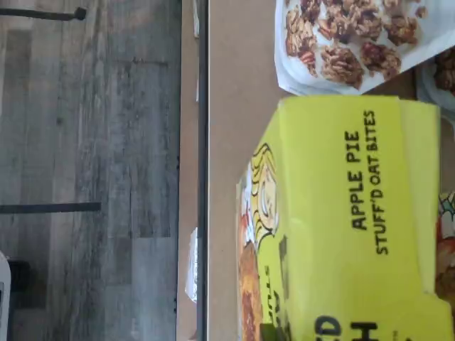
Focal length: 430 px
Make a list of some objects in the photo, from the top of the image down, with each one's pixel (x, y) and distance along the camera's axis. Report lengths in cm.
white snack package: [352, 47], 22.3 cm
white snack package: [190, 288], 76.4 cm

